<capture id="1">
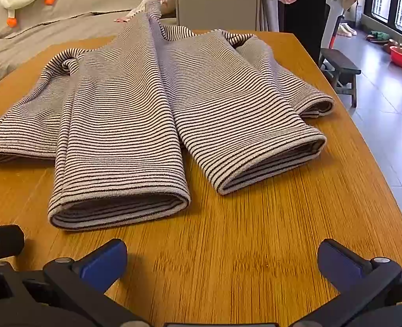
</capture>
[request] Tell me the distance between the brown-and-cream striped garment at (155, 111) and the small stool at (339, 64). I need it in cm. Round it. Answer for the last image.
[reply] 137
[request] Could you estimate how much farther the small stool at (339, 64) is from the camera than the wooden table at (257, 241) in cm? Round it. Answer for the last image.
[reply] 114
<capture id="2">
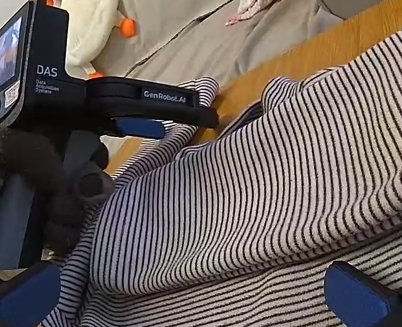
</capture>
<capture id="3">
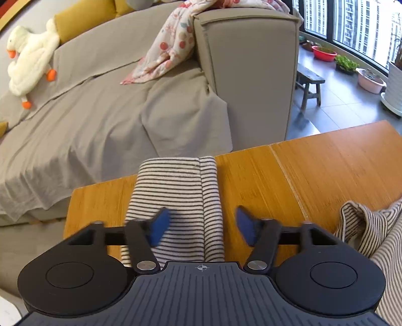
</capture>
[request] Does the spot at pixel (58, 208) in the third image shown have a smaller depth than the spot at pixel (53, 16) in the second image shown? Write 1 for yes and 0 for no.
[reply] 0
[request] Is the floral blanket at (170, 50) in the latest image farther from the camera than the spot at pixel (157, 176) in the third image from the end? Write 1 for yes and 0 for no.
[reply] 1
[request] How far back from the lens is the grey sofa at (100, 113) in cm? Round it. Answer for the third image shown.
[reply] 50
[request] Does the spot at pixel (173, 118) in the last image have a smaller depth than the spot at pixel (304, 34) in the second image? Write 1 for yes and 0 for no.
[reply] 1
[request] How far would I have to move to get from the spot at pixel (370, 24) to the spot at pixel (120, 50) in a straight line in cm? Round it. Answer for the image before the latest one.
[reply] 137
